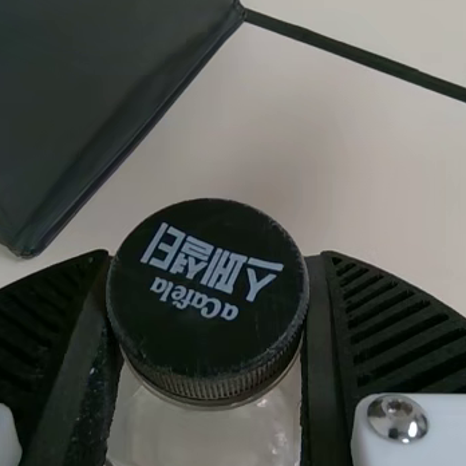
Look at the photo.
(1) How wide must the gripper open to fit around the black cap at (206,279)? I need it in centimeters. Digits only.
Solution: 3.9
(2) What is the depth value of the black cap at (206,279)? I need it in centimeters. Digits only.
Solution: 10.4
